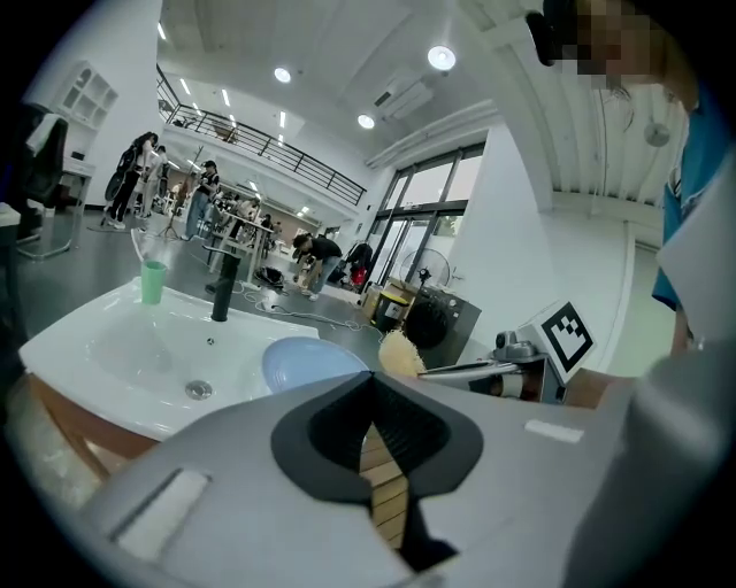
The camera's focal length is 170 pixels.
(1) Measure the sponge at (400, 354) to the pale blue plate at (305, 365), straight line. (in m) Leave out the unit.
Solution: 0.29
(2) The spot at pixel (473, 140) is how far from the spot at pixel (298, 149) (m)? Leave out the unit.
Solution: 4.46
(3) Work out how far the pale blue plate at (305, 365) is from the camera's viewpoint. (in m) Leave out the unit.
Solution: 0.37
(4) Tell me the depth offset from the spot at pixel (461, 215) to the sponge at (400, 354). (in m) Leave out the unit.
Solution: -2.67
